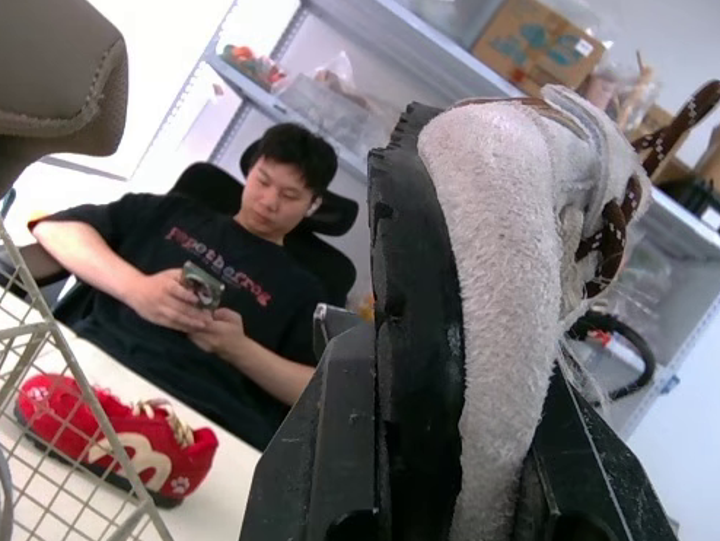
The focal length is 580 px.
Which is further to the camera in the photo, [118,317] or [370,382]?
[118,317]

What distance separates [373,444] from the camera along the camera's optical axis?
0.197ft

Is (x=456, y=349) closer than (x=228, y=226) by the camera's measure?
Yes

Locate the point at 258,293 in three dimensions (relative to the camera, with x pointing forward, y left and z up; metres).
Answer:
(1.138, 0.199, -0.047)

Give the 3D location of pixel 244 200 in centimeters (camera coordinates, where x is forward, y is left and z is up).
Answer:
(120.1, 23.9, 14.4)

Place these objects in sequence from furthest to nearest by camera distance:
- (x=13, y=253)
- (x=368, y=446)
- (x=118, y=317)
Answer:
(x=118, y=317)
(x=13, y=253)
(x=368, y=446)

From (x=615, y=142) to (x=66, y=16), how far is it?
11.9cm

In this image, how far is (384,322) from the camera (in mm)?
66

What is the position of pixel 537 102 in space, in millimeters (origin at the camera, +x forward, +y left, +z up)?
(103, -32, 30)

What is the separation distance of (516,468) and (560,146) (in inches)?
2.13

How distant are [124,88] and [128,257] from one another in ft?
3.313

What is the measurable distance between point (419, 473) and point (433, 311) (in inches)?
0.69

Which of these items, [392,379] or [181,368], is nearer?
[392,379]

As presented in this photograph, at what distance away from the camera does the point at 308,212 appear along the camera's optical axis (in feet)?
4.140

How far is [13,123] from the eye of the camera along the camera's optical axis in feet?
0.386

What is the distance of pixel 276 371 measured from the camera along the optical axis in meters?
1.055

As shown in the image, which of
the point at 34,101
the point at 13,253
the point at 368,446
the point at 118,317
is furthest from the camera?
the point at 118,317

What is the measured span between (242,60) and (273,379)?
35.38 inches

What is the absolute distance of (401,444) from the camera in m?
0.060

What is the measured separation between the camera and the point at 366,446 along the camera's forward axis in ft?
0.194

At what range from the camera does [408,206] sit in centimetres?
7.3

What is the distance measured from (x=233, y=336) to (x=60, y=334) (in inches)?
31.17

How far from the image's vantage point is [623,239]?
11.0 cm
